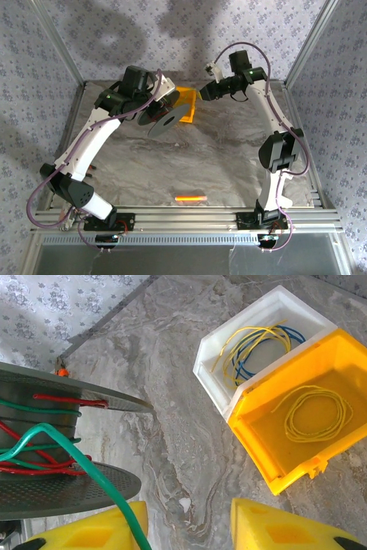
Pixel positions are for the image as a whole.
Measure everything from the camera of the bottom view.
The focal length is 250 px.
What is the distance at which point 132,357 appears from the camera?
1.867 feet

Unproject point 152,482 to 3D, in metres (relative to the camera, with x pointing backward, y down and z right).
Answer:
(-0.412, 0.116, -0.052)

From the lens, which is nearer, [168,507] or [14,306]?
[168,507]

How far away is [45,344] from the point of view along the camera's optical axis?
0.69m

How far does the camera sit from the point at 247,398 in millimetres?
320

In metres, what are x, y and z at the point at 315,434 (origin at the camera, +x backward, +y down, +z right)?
(-0.327, 0.029, 0.176)

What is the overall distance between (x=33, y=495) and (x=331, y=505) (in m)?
0.31

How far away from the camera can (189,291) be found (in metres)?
0.58

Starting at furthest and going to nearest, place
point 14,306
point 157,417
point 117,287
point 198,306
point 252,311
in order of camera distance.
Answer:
1. point 117,287
2. point 14,306
3. point 198,306
4. point 157,417
5. point 252,311

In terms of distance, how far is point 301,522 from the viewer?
7.0 centimetres

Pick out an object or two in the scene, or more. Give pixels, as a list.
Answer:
- cable (113, 493)

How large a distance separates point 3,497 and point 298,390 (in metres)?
0.35

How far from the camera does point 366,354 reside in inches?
10.87

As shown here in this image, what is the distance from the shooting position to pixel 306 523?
0.07 meters

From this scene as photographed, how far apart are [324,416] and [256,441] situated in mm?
105

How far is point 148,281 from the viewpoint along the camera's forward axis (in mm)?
715

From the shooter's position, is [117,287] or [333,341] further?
[117,287]

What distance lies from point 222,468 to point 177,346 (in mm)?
275
